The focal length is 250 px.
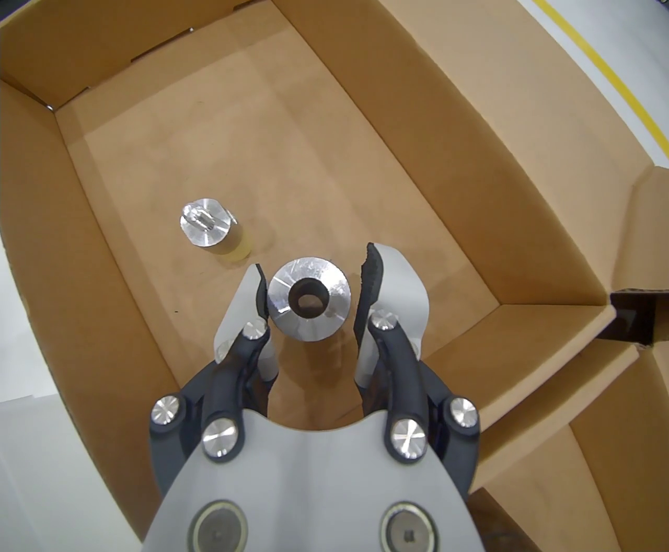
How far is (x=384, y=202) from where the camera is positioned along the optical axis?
6.64 inches

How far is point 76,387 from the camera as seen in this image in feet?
0.328

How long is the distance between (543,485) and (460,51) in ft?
0.866

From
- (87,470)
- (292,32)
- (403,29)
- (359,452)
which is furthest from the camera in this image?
(292,32)

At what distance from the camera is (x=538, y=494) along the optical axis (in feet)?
0.461

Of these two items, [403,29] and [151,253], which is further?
[151,253]

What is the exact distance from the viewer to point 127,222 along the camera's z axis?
0.171 metres

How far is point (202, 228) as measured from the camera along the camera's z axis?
0.123 m

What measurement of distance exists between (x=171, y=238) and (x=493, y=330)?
0.209 metres

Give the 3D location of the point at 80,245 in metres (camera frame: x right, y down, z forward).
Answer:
(-0.147, -0.013, 0.146)

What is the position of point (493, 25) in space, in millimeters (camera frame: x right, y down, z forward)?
(135, -192, 178)

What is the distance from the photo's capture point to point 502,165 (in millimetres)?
109

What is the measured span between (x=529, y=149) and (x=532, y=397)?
110 mm

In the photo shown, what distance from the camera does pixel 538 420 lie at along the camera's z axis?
0.091 m

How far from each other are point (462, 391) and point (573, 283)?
0.231 feet

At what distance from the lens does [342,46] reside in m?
0.157

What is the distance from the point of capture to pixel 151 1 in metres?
0.163

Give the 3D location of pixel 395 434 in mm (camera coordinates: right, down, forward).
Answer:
(16, 38, 56)

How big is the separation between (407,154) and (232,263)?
135mm

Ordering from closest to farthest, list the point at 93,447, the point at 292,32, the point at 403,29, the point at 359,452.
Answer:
the point at 359,452 → the point at 93,447 → the point at 403,29 → the point at 292,32

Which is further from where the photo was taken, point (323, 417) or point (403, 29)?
point (323, 417)

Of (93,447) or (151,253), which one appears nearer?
(93,447)

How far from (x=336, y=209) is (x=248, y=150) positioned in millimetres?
77
